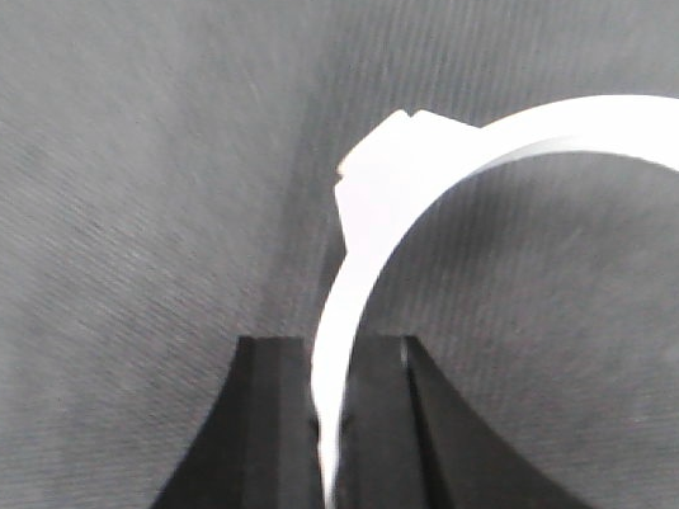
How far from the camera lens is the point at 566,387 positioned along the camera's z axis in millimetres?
152

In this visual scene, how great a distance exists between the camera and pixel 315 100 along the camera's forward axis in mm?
155

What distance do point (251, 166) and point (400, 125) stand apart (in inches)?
1.57

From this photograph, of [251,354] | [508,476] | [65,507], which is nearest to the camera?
[508,476]

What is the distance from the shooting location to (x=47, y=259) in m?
0.151

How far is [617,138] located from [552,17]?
5.1 cm

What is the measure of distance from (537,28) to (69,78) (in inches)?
4.64

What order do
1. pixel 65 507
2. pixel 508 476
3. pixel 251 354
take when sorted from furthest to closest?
pixel 65 507 → pixel 251 354 → pixel 508 476

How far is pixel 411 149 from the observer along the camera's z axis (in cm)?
12.7

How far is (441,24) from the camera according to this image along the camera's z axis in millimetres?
157

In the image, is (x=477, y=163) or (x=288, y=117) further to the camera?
(x=288, y=117)

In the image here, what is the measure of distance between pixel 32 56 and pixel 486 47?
114mm

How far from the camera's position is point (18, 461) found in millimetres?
148

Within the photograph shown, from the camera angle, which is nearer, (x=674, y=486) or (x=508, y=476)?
(x=508, y=476)

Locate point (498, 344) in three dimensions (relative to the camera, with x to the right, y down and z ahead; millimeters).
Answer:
(38, 21, 152)

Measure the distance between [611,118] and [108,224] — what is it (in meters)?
0.113

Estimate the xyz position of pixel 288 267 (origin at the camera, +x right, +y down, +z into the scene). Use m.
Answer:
(-0.012, 0.003, 0.152)

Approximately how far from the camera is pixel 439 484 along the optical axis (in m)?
0.080

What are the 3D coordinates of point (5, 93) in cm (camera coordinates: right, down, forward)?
(-8.3, -4.0, 15.4)

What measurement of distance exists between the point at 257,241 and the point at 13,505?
0.081 metres

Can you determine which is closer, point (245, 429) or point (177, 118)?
point (245, 429)

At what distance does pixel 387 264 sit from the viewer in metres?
0.153

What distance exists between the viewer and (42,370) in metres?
0.149
